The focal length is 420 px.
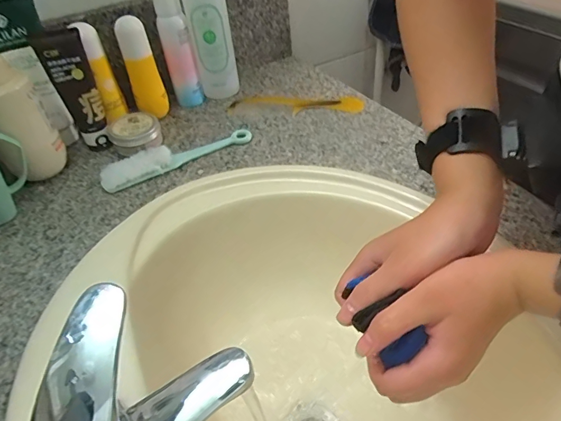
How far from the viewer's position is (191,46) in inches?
24.46

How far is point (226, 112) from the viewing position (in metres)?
0.65

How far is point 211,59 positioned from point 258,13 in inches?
5.60

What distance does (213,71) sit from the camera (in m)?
0.65

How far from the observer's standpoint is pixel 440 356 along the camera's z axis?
0.872ft

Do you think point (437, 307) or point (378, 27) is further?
point (378, 27)

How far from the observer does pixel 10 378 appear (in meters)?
0.35

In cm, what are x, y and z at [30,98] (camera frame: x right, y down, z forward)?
(-29.6, -13.3, 49.5)

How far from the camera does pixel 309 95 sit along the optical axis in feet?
2.21

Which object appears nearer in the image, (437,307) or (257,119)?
(437,307)

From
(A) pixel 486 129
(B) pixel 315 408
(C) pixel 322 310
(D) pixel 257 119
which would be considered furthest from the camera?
(D) pixel 257 119

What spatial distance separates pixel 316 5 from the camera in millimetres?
772

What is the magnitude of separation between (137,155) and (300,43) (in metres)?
0.41

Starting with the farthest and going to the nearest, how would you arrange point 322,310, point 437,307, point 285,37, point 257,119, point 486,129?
point 285,37 → point 257,119 → point 322,310 → point 486,129 → point 437,307

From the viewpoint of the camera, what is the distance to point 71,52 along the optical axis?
51.7 cm

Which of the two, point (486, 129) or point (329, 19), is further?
point (329, 19)

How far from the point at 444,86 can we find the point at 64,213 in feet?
1.43

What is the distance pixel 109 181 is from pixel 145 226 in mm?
102

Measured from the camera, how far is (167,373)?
0.41 metres

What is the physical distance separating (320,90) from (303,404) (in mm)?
472

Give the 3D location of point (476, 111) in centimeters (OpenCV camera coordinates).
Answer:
(14.4, -7.2, 30.5)

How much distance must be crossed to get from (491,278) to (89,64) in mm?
517

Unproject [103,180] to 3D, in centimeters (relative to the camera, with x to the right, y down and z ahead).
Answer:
(-22.0, -3.7, 51.9)
